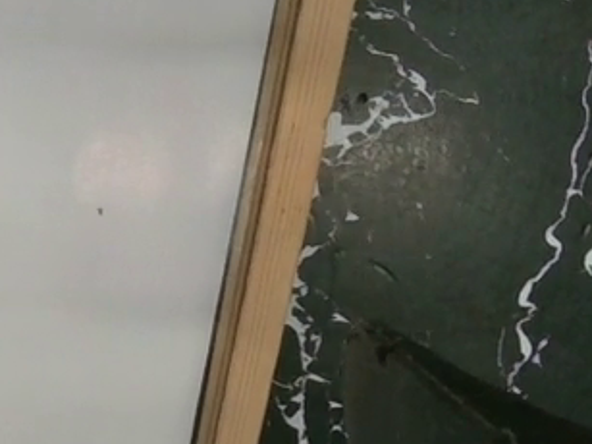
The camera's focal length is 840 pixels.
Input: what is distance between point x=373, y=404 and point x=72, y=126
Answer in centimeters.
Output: 16.7
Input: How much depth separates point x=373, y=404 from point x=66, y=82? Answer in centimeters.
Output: 12.6
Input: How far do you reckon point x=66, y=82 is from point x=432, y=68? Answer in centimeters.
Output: 11.5
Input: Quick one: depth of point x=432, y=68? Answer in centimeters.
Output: 27.1
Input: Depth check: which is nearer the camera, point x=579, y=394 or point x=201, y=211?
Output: point x=201, y=211
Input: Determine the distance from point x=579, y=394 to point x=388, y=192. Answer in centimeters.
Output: 10.8
